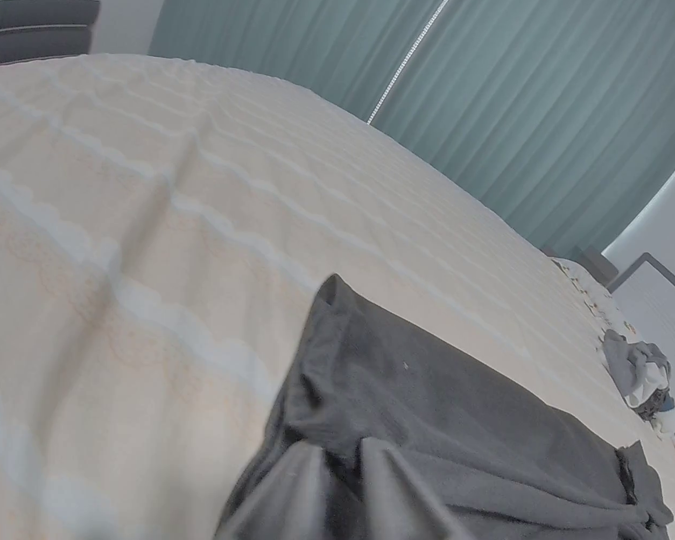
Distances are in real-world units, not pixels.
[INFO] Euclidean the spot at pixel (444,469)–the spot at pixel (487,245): 53.8 cm
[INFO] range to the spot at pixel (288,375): 11.4 cm
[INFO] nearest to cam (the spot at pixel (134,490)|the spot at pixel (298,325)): the spot at pixel (134,490)
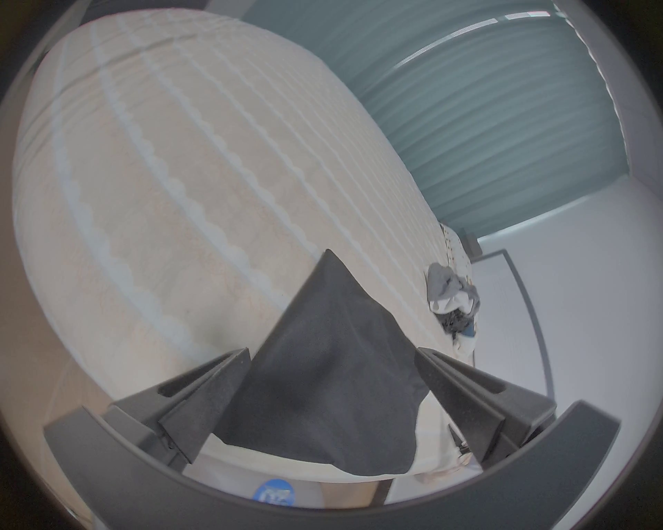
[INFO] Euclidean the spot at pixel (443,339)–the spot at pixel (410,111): 156.6 cm
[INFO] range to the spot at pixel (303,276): 19.0 cm
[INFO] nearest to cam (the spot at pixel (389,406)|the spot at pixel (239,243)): the spot at pixel (239,243)
